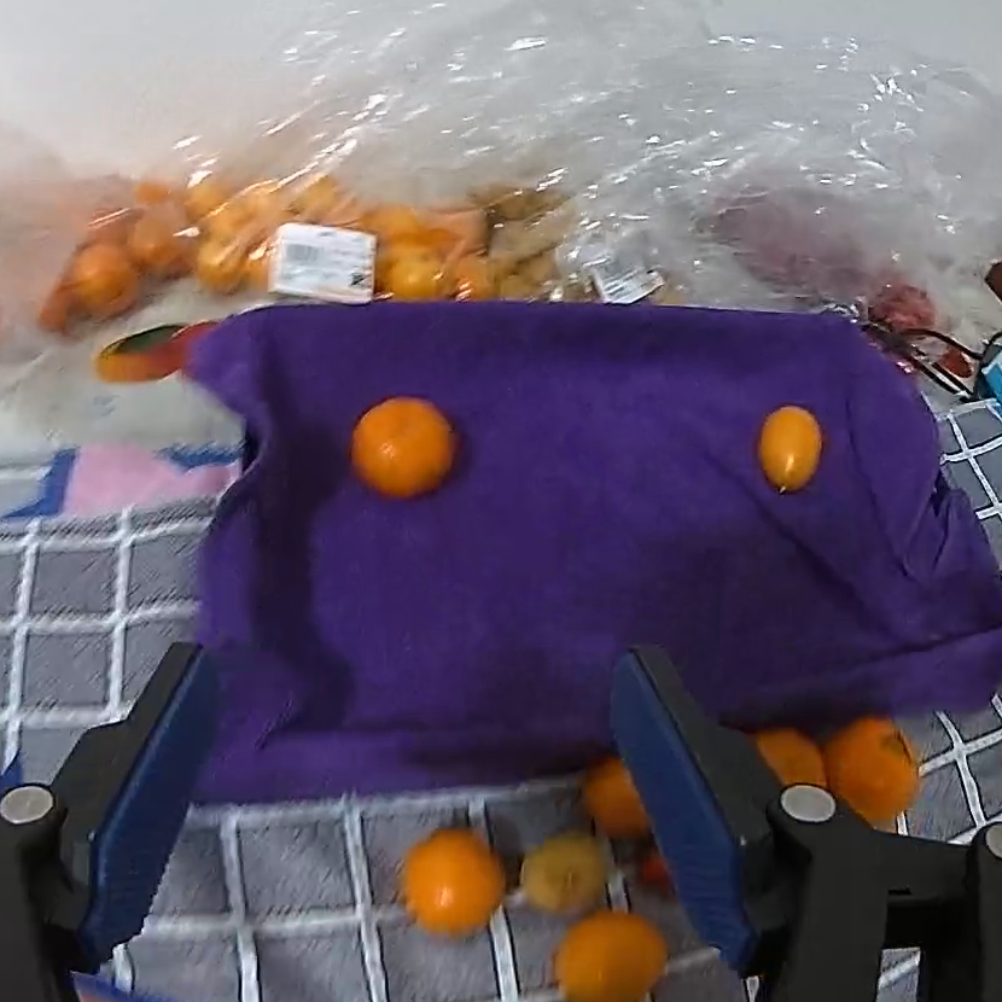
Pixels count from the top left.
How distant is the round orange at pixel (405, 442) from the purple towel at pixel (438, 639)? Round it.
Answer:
8 centimeters.
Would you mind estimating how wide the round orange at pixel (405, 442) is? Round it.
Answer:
4 centimeters.
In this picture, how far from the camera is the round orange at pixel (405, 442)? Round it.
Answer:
29 centimeters.
